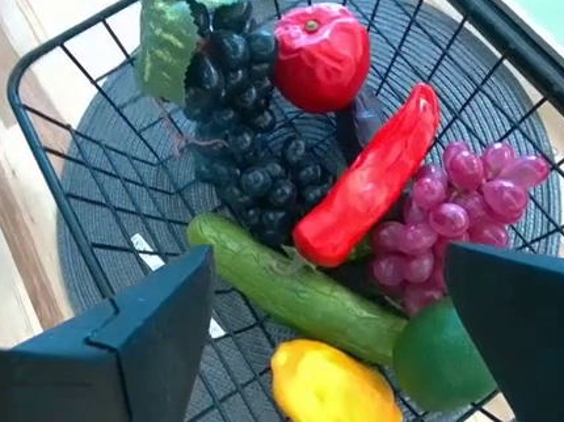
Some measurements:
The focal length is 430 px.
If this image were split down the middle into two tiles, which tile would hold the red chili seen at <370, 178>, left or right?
right
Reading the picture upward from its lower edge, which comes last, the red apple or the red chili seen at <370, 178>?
the red apple
